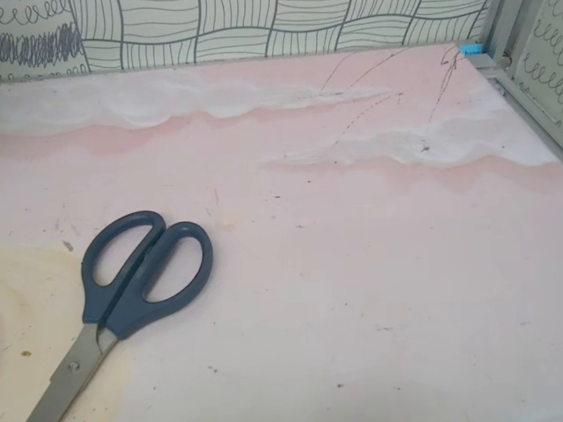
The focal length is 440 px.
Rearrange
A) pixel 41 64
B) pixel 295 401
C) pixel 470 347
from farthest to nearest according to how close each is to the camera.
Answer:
pixel 41 64 > pixel 470 347 > pixel 295 401

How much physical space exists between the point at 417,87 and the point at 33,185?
0.966 feet

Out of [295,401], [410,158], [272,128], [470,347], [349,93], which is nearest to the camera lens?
[295,401]

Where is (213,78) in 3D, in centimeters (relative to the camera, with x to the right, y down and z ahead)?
(-5.9, -10.3, 37.6)

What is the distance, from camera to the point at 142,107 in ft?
1.126

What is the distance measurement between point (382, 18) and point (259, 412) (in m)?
0.376

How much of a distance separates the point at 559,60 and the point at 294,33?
0.235 m

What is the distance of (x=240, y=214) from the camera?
26.3cm

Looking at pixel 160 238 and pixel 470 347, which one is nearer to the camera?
pixel 470 347

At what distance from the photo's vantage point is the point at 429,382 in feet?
0.632

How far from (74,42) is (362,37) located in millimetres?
269

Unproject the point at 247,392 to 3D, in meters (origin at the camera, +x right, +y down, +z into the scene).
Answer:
(-0.015, 0.073, 0.186)

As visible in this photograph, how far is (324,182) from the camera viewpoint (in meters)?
0.286

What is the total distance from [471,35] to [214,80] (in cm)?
27.2

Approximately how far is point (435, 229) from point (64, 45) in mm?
347

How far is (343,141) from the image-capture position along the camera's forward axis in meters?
0.318

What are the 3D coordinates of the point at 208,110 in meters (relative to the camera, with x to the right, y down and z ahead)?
(-0.057, -0.071, 0.344)

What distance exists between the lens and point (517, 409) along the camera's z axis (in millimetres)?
185

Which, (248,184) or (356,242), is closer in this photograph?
(356,242)

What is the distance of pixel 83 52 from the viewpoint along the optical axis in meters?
0.403

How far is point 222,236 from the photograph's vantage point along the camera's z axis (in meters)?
0.250

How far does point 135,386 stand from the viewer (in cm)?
18.6

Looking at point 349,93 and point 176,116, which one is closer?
point 176,116
